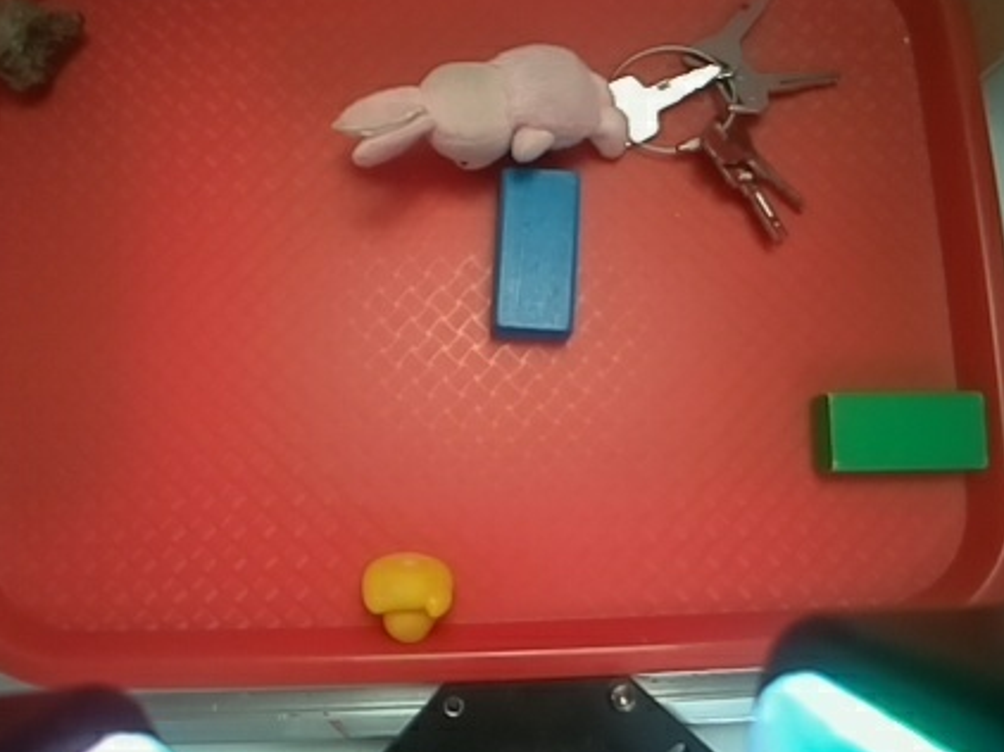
Please compute the straight-line distance between the red tray at x=203, y=348 and the pink plush toy at x=479, y=110. Use millimetres.
Answer:
134
Give me the width of the green block at x=900, y=429, please. Use millimetres.
Answer:
31
Report the depth value at the red tray. Use millimetres.
Answer:
297
